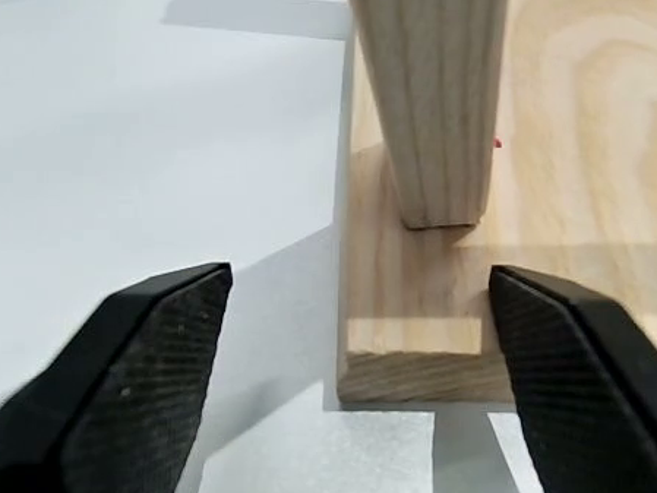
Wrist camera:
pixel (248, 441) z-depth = 102 millimeters
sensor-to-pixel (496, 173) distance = 123 millimeters
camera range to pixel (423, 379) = 104 millimeters
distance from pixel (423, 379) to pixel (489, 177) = 50 millimeters
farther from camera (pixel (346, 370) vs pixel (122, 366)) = pixel (346, 370)
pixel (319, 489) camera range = 94 millimeters
